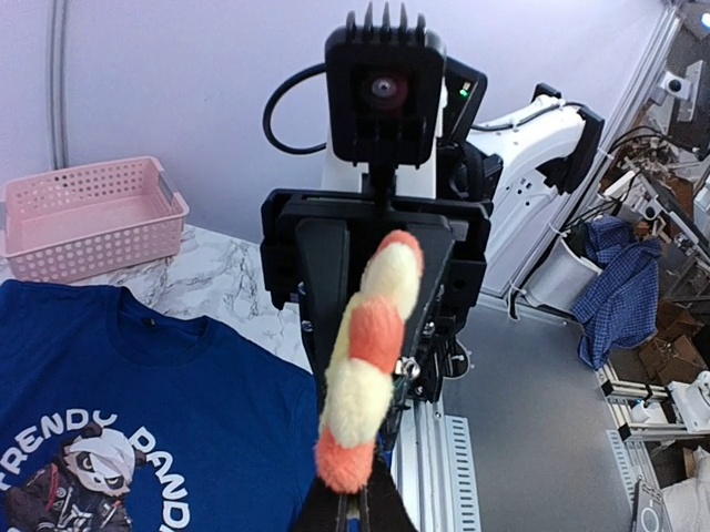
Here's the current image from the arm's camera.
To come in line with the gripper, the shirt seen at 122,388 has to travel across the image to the right.
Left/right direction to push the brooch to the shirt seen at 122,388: left.
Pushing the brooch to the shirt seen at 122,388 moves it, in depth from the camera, farther
